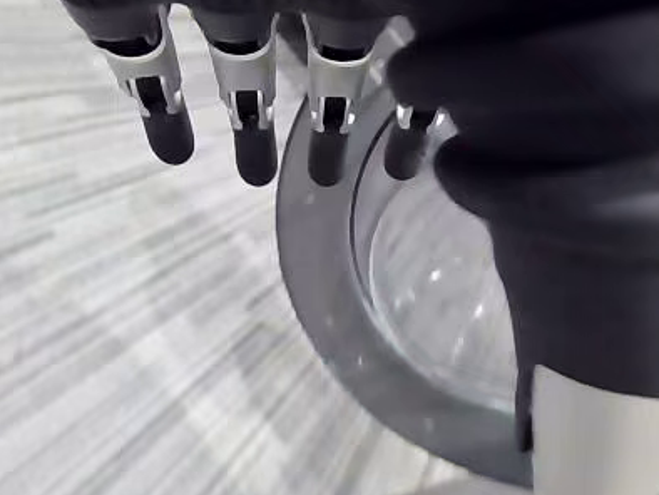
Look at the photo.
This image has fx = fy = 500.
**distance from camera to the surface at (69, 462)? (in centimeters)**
That's 50.8 centimeters.

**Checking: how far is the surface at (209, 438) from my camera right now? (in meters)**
I'd estimate 0.610 meters.

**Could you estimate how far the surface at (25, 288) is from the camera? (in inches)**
It's 22.5 inches away.

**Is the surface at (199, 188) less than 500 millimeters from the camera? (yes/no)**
No.

